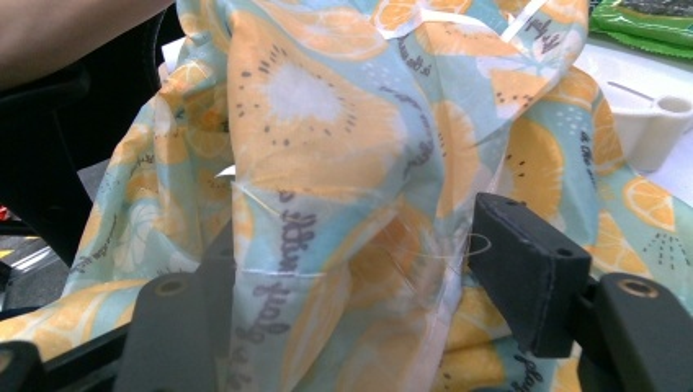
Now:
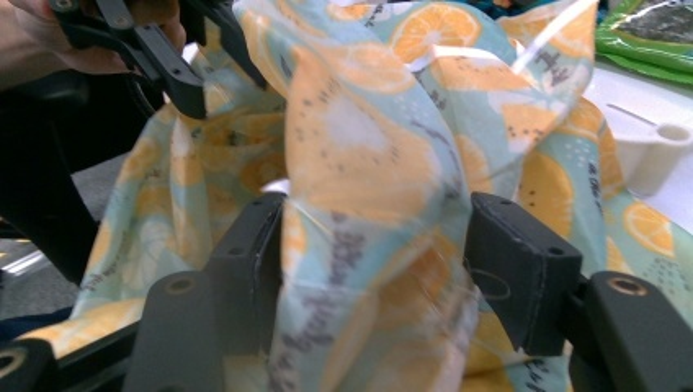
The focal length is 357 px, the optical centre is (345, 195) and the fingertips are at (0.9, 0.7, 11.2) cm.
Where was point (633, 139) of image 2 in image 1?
[632, 112]
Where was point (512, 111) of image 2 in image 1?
[501, 77]
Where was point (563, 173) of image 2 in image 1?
[553, 142]
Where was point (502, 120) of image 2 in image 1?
[490, 85]
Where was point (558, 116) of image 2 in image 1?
[548, 82]
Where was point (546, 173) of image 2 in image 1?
[536, 142]
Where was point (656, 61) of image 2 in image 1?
[658, 36]
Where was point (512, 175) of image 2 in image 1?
[499, 142]
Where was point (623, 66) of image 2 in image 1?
[625, 43]
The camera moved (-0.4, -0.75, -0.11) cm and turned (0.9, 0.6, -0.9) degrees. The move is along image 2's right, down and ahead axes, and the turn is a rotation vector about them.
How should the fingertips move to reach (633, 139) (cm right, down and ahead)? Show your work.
Same point in image 1: (632, 112)
Lens distortion: small
Without the rotation = (632, 112) rotated by (-0.9, -0.6, 0.9) degrees = (626, 123)
Disparity in y = 123 - 139 = -16 px
Pixels from centre = 123 - 195 = -72 px
Depth = (focal length · move down - pixels from centre · move ahead) / disparity = (357 · (-0.75) - (-72) · (-0.11)) / (-16) = (-267.75 - 7.92) / (-16) = -275.67 / (-16) = 17.2 cm
Right of the camera = (x - centre x) · depth / focal length = (633 - 345) · 17.2 / 357 = 13.9 cm
Down from the camera = (y - centre y) · depth / focal length = (139 - 195) · 17.2 / 357 = -2.7 cm
From the fingertips = (right, down, depth) - fingertips = (13.9, -2.7, 17.2) - (0.9, 0.7, 11.2) = (13.0, -3.4, 6.0) cm
Would closing now pinch that exact spot? no
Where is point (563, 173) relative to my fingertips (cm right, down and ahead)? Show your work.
Same point in image 1: (553, 142)
Lens distortion: small
Without the rotation = (553, 142) rotated by (-0.9, -0.6, 0.9) degrees = (548, 151)
Disparity in y = 151 - 173 = -22 px
Pixels from centre = 151 - 195 = -44 px
Depth = (focal length · move down - pixels from centre · move ahead) / disparity = (357 · (-0.75) - (-44) · (-0.11)) / (-22) = (-267.75 - 4.84) / (-22) = -272.59 / (-22) = 12.4 cm
Right of the camera = (x - centre x) · depth / focal length = (563 - 345) · 12.4 / 357 = 7.6 cm
Down from the camera = (y - centre y) · depth / focal length = (173 - 195) · 12.4 / 357 = -0.8 cm
From the fingertips = (right, down, depth) - fingertips = (7.6, -0.8, 12.4) - (0.9, 0.7, 11.2) = (6.7, -1.5, 1.2) cm
Would closing now pinch that exact spot? no
